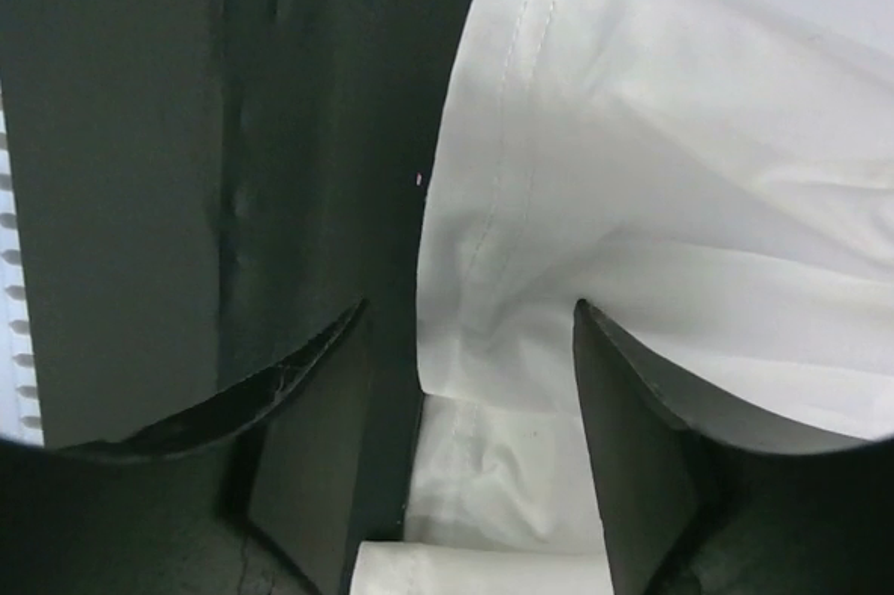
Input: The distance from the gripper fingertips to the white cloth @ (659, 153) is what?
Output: Roughly 6.5 centimetres.
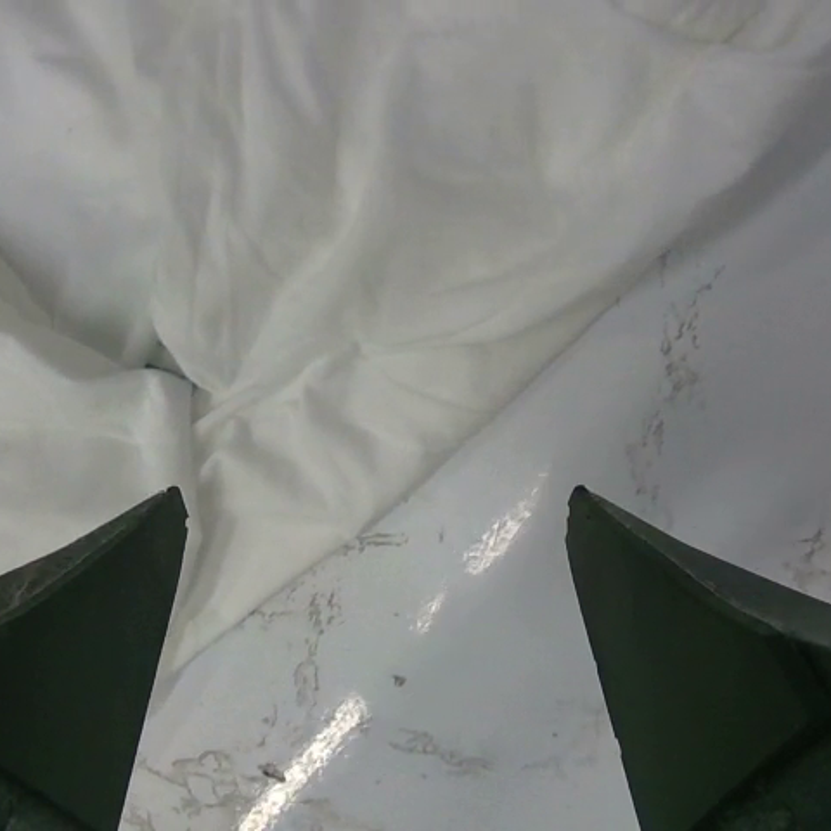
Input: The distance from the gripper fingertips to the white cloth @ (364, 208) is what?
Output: Roughly 10.0 centimetres.
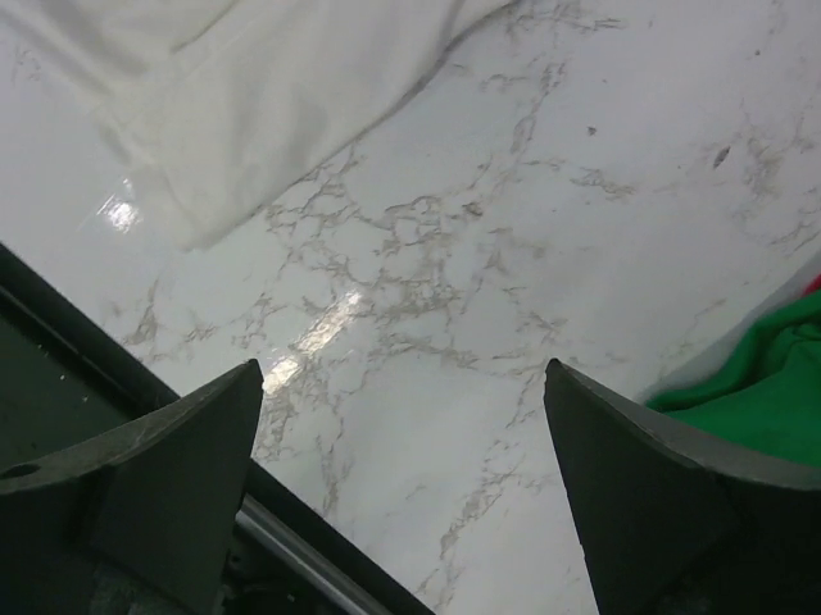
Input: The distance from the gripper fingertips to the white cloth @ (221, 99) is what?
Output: Roughly 21.9 centimetres.
